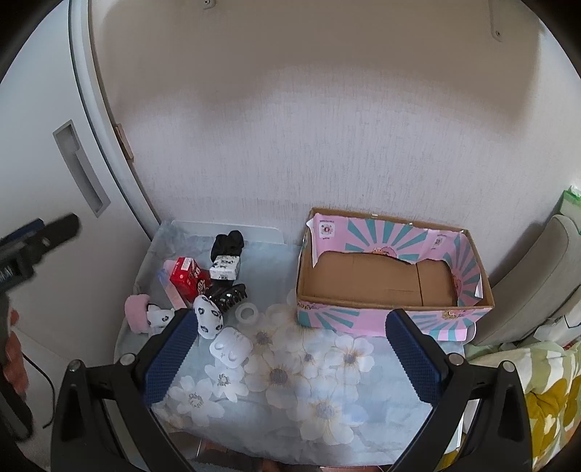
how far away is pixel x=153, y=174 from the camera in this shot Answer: ~35 centimeters
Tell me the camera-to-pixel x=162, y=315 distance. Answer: ~33 centimeters
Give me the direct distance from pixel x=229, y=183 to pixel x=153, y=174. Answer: ~16 centimeters
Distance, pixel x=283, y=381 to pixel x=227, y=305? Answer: ~16 centimeters
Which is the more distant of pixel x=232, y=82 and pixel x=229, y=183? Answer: Pixel x=229, y=183
